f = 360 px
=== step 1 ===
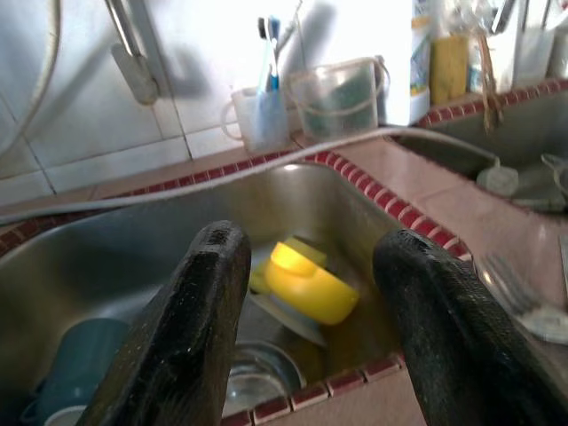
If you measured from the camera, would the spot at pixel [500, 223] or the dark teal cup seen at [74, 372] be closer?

the spot at pixel [500, 223]

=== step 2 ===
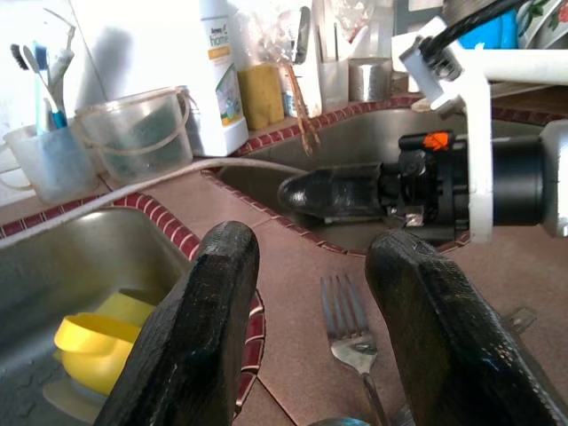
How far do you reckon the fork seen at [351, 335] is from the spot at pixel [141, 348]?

159 mm

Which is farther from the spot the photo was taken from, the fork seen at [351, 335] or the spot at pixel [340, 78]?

the spot at pixel [340, 78]

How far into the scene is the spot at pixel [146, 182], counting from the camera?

407 mm

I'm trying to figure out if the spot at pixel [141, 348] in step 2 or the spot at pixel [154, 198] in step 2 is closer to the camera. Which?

the spot at pixel [141, 348] in step 2

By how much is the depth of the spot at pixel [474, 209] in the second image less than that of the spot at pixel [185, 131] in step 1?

342 mm

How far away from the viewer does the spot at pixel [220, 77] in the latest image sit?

438 mm

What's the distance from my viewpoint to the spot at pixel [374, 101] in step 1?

456 mm

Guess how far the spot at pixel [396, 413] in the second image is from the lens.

161 mm

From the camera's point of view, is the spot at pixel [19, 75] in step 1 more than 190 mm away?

yes

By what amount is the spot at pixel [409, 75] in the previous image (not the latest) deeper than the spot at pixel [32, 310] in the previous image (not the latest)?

61 mm

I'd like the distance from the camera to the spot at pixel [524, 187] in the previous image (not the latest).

555 mm

